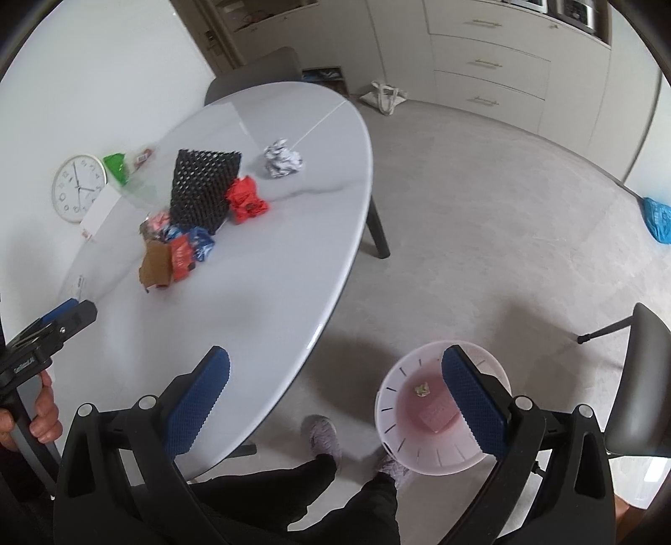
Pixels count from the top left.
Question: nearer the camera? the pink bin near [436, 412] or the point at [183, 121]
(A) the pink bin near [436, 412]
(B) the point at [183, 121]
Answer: A

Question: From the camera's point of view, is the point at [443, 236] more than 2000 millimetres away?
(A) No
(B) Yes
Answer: A

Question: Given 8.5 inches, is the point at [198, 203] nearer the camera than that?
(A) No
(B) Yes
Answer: A

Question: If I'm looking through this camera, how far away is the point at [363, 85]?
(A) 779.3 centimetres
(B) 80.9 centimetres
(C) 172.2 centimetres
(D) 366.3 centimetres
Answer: C

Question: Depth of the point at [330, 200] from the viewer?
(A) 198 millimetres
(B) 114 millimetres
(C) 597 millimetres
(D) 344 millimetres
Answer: D

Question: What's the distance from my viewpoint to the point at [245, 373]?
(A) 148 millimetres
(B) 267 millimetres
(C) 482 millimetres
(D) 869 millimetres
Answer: B

